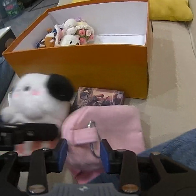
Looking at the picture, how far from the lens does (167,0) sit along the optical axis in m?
0.39

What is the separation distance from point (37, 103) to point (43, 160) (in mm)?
86

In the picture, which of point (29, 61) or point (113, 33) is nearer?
point (29, 61)

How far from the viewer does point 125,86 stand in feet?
0.90

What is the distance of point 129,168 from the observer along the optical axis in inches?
2.81

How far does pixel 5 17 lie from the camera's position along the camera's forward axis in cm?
210.4

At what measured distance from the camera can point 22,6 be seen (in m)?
2.15

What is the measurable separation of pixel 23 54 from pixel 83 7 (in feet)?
0.70

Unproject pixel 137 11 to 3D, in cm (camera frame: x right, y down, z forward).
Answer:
(10.5, -22.3, 35.1)

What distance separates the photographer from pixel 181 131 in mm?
239

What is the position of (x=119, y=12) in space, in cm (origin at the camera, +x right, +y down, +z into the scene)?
(6.0, -22.3, 36.7)

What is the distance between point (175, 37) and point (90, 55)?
29.8 cm

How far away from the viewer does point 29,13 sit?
6.660ft

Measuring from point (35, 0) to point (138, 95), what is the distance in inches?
121.81

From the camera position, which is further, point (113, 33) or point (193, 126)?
point (113, 33)

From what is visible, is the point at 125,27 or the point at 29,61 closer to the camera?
the point at 29,61

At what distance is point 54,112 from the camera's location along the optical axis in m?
0.16

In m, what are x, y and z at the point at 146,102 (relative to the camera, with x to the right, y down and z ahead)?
(0.092, 0.009, 0.287)

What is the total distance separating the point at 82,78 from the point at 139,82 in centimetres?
10.0

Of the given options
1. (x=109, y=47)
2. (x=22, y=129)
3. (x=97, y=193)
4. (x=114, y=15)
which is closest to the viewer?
(x=97, y=193)

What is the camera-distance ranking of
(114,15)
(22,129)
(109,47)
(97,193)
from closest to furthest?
(97,193) → (22,129) → (109,47) → (114,15)

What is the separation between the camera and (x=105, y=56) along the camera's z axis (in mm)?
231

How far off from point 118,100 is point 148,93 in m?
0.08
